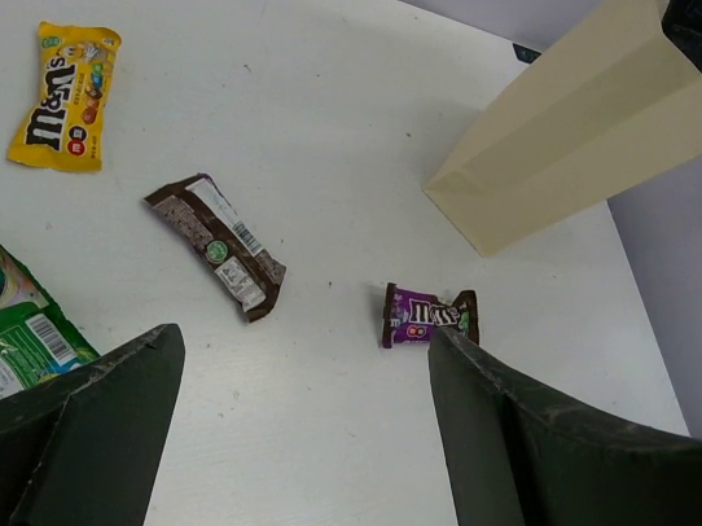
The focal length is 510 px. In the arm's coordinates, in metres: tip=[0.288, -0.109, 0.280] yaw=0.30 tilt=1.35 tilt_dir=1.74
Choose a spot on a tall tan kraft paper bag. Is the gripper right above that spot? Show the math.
Tall tan kraft paper bag: pixel (611, 108)
Where the gripper would land: (128, 438)
Error right in the image ≈ 0.311 m
Error up in the image ≈ 0.268 m
Image right, in the arm's axes = (cos(yaw), sin(yaw)) = (cos(0.30), sin(0.30)) = (0.955, 0.296)
Image up, in the arm's axes = (-sin(yaw), cos(yaw)) = (-0.296, 0.955)
Move = error right × image right + error up × image up = 0.311 × (0.955, 0.296) + 0.268 × (-0.296, 0.955) = (0.218, 0.348) m
Goal = tip + move = (0.288, -0.109) + (0.218, 0.348) = (0.506, 0.239) m
Distance to move = √(0.218² + 0.348²) = 0.411 m
Lined up (within 0.02 m)? 0.411 ≥ 0.02, so no
